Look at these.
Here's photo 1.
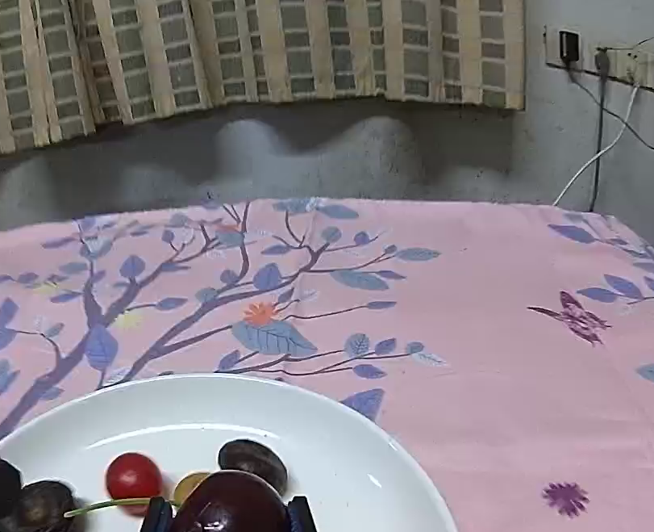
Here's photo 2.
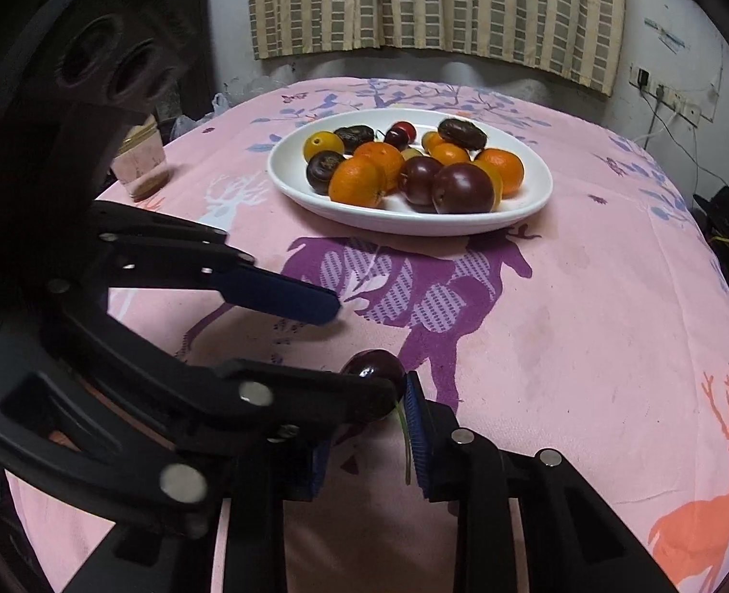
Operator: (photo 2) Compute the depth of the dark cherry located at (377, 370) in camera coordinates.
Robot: 108 mm
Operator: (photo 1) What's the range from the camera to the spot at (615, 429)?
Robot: 262 mm
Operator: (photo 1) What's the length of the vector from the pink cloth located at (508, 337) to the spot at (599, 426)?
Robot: 104 mm
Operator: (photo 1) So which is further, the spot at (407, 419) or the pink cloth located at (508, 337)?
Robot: the pink cloth located at (508, 337)
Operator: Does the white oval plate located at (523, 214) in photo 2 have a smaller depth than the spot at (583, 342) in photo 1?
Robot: yes
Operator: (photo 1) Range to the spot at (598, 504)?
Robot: 215 mm
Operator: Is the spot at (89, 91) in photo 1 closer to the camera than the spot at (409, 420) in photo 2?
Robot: no
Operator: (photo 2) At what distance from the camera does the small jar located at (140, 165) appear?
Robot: 267 mm
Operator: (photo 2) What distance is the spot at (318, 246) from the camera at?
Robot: 199 mm
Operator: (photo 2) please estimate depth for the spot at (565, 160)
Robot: 301 mm
